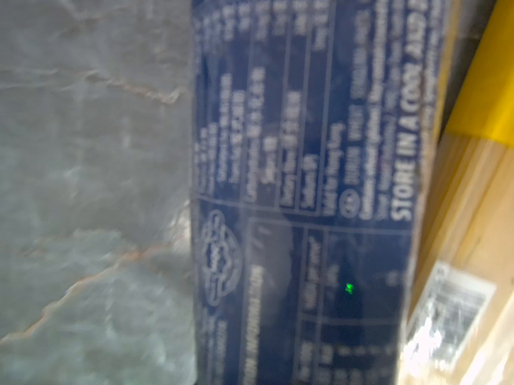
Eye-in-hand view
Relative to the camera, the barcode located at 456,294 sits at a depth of 10cm.
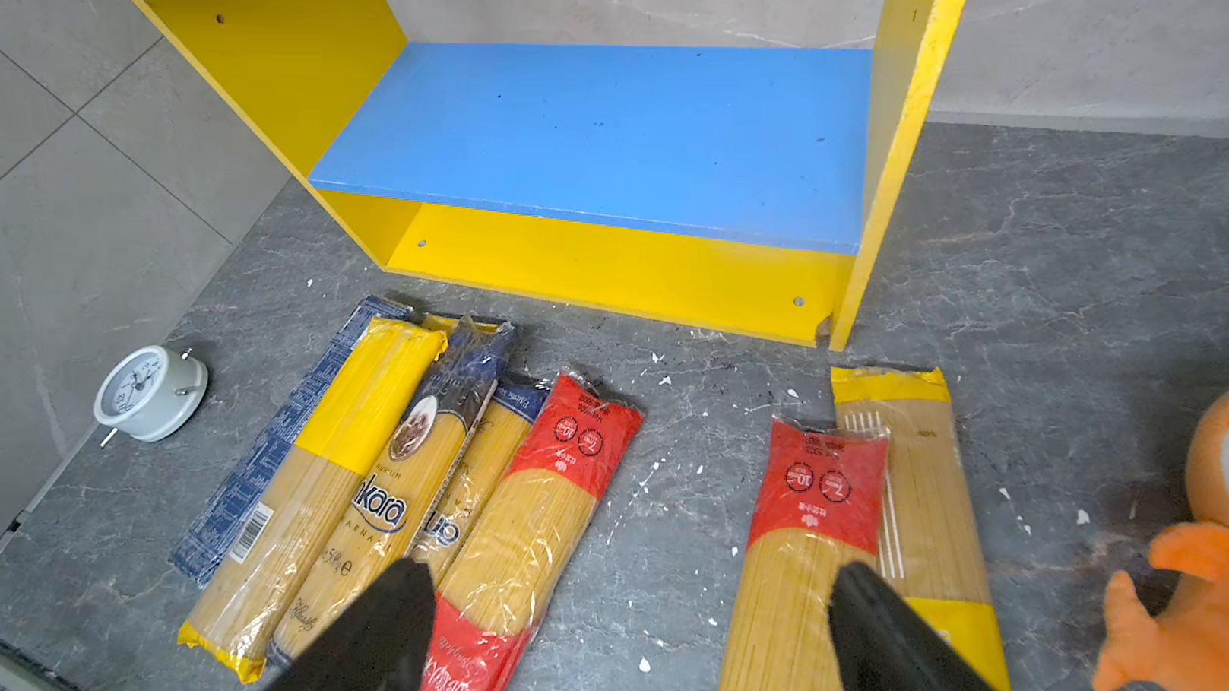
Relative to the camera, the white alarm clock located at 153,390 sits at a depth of 51cm.
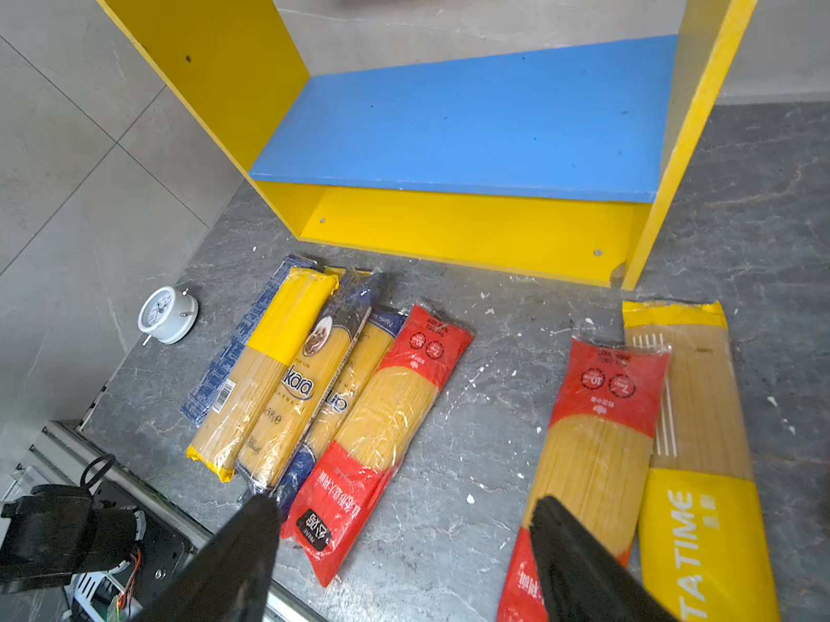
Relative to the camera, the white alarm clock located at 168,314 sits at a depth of 57cm.
